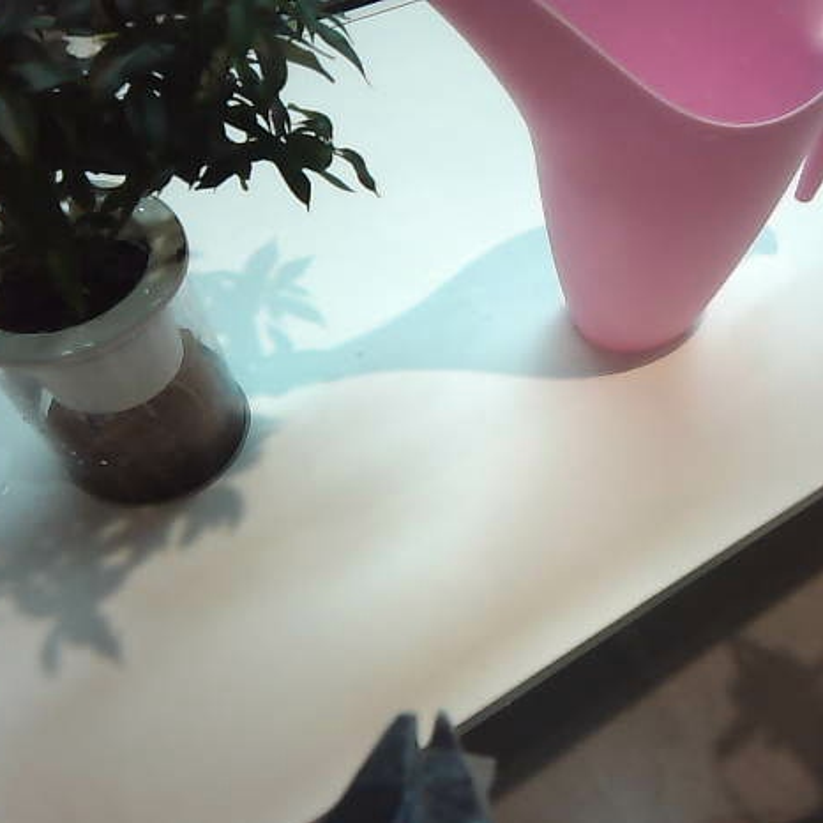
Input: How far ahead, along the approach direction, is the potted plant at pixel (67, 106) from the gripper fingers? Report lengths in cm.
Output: About 24.4 centimeters.
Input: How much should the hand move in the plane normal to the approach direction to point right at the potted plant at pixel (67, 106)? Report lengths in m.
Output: You'd move 0.150 meters to the left and 0.039 meters up.
